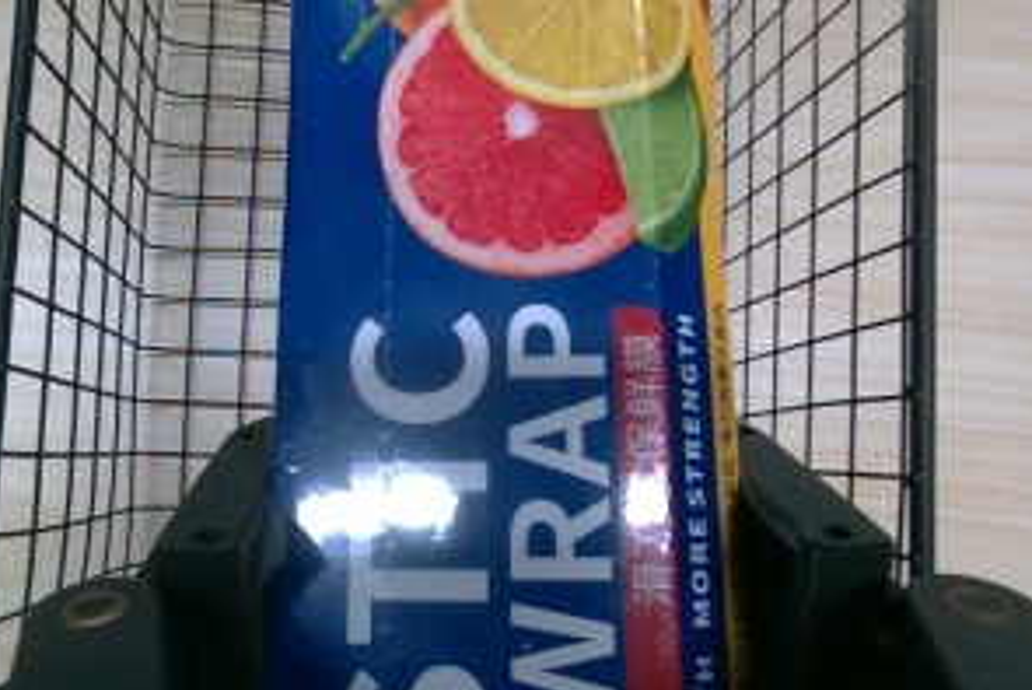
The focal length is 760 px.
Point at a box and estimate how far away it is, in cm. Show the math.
Pixel: (498, 527)
Edge pixels: (278, 420), (732, 420)
Apparent size = 732 − 278 = 454 px
Actual size ≈ 4.2 cm
Distance = focal length × actual size / apparent size = 760 × 4.2 / 454 = 7.0 cm
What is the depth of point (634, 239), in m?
0.071
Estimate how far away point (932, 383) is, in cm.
12.2
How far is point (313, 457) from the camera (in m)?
0.069
